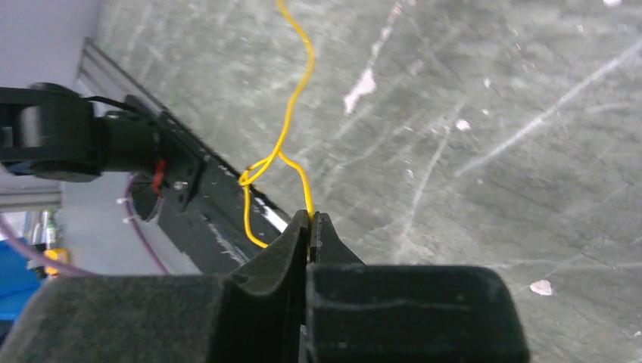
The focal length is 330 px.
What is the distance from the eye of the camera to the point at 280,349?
0.202 feet

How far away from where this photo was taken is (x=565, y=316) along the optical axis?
0.181 metres

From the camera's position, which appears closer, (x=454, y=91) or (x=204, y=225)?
(x=454, y=91)

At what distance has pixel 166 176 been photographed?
39.3 cm

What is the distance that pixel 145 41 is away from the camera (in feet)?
1.454

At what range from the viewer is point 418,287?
0.034 metres

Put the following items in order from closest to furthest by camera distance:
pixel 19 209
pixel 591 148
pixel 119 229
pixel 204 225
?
pixel 591 148, pixel 204 225, pixel 119 229, pixel 19 209

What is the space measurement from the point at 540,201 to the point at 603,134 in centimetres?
4.6

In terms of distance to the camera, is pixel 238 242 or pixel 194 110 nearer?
pixel 238 242

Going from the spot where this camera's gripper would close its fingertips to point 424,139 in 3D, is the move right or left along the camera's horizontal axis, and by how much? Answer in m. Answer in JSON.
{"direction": "right", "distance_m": 0.073}

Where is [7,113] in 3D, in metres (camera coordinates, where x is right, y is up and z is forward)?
(-0.278, 0.058, 0.283)

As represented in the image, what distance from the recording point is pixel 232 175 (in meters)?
0.341

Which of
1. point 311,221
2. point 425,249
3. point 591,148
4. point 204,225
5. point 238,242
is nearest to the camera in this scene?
point 311,221

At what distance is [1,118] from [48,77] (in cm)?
35.9

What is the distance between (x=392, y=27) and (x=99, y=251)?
0.545m

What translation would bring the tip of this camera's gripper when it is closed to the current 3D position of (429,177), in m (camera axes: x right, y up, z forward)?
(0.076, 0.020, 0.075)

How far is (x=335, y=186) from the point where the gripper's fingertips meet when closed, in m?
0.121

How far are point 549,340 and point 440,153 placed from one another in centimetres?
12.6

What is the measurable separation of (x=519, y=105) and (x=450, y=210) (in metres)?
0.076

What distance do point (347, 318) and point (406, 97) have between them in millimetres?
221

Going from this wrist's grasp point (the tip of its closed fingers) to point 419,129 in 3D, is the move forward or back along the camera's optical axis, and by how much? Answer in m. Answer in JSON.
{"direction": "forward", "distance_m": 0.079}

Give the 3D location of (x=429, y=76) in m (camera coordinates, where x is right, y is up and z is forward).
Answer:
(0.070, 0.071, 0.224)

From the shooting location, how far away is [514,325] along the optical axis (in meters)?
0.032

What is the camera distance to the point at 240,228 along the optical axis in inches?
13.02

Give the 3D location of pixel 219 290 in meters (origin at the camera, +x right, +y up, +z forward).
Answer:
(-0.012, -0.012, 0.035)

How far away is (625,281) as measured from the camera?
167mm
